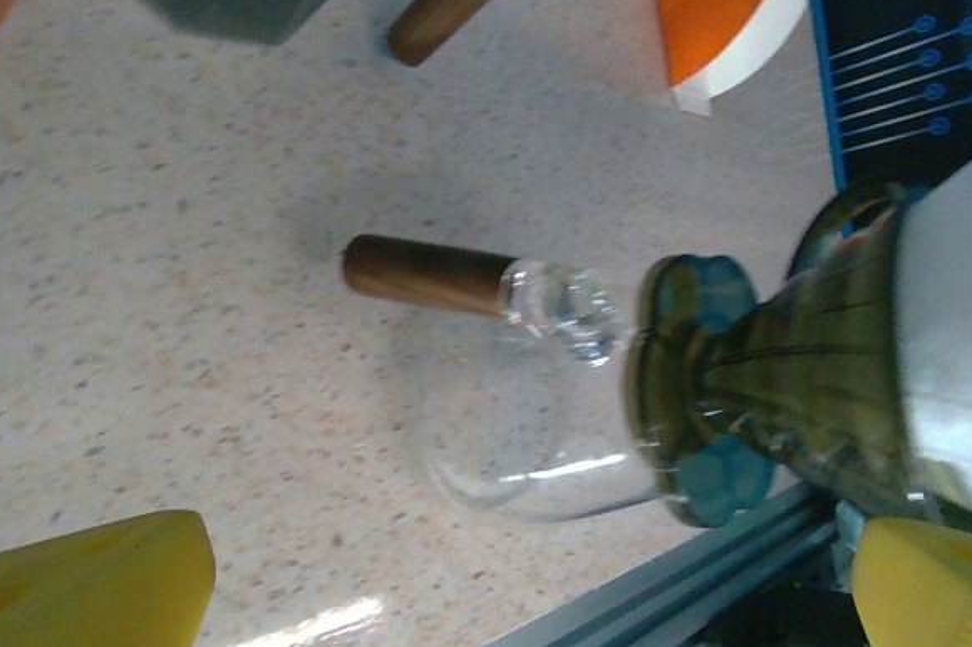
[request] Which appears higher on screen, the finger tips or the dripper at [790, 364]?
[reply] the dripper at [790, 364]
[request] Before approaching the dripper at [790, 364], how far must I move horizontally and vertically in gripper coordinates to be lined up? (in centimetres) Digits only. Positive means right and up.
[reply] +7.1, -2.2
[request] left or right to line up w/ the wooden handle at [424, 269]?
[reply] left
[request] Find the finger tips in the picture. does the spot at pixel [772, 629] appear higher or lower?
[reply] lower
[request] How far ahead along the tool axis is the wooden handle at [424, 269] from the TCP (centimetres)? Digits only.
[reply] 12.5
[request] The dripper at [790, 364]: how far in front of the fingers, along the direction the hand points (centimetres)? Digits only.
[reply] 8.6
